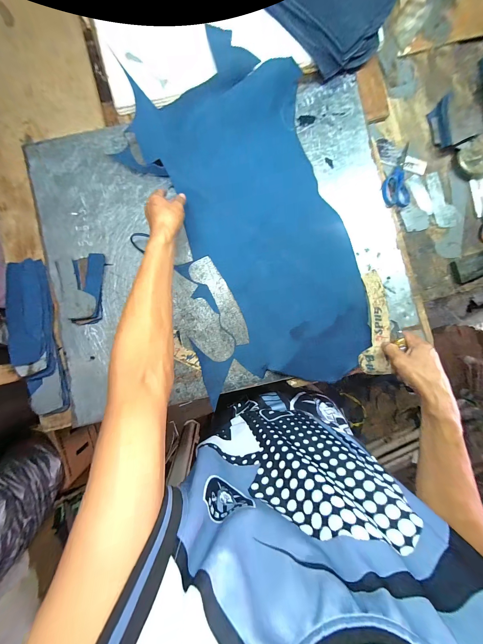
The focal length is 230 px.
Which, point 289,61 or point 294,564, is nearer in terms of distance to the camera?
point 294,564

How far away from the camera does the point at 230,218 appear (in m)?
0.506

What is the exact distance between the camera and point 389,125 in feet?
1.774

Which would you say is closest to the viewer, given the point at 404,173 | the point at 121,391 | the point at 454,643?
the point at 454,643

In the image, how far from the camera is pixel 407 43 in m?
0.543

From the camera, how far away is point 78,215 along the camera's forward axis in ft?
1.672

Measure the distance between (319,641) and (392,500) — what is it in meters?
0.146

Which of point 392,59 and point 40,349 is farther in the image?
point 392,59

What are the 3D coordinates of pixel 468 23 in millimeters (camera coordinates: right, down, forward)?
(528, -695, 542)

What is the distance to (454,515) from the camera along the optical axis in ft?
1.030

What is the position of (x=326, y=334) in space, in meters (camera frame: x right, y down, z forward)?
(0.181, 0.026, 0.495)

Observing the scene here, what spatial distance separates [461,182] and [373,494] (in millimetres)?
676

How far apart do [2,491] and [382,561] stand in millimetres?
1272

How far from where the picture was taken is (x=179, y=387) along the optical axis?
50.1 cm

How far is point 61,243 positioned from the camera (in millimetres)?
506

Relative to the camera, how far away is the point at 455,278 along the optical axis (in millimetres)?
522

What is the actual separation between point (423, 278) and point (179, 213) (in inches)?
21.49

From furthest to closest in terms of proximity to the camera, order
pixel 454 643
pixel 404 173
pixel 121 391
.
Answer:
pixel 404 173, pixel 121 391, pixel 454 643

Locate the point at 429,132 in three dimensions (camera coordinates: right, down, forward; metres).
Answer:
(0.433, -0.437, 0.536)

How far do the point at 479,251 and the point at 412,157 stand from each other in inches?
10.29

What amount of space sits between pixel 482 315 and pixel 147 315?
1.084 meters

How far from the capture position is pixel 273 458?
0.320 m
